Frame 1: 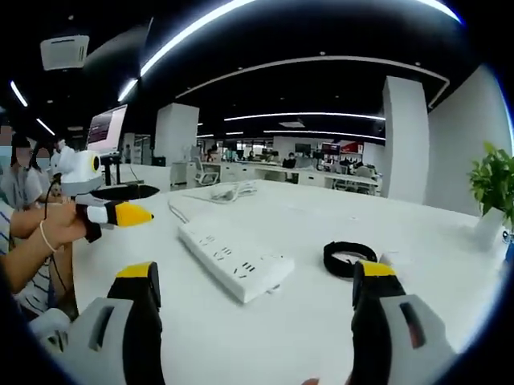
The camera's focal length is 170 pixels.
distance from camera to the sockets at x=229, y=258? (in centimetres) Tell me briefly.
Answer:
About 20.4 centimeters from the camera.
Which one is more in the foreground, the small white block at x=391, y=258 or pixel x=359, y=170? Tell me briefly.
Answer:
The small white block at x=391, y=258, it seems.
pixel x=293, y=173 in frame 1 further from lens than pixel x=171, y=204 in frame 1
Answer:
Yes
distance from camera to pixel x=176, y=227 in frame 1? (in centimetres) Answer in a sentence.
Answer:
That's 35.4 centimeters.
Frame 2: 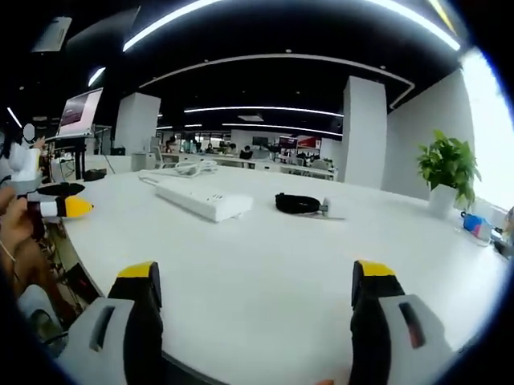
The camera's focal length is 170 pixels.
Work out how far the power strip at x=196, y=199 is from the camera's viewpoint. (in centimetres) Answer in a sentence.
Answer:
It's roughly 25.1 centimeters from the lens.
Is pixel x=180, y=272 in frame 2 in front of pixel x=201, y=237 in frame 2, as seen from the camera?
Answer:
Yes
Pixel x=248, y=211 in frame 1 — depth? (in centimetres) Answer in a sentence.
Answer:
I'd say 49.3 centimeters.
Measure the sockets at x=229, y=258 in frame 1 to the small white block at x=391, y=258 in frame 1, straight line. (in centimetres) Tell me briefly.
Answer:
roughly 22.9 centimeters
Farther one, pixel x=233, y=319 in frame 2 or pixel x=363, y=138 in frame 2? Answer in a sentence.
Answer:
Pixel x=363, y=138 in frame 2, it's more distant.
